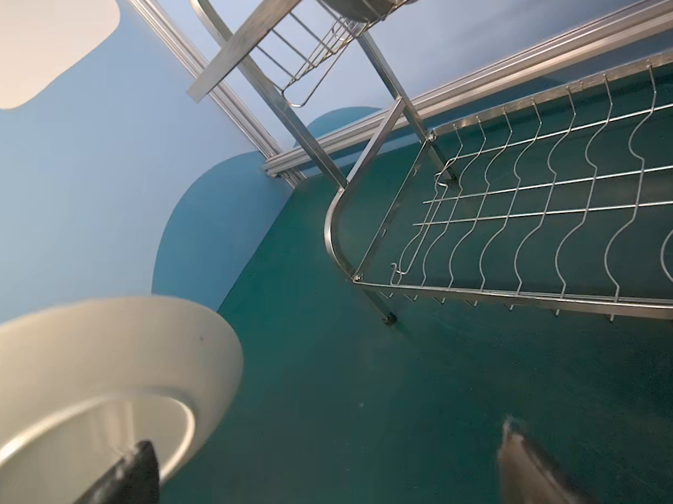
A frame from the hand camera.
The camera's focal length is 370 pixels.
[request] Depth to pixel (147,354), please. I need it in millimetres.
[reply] 190 millimetres
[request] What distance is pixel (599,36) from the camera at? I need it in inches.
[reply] 16.6 inches
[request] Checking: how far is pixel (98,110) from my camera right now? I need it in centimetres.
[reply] 69.2 centimetres
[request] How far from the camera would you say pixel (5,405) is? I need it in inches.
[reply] 6.2 inches
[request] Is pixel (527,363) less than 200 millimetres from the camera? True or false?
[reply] false
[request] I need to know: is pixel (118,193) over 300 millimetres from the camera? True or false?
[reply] true
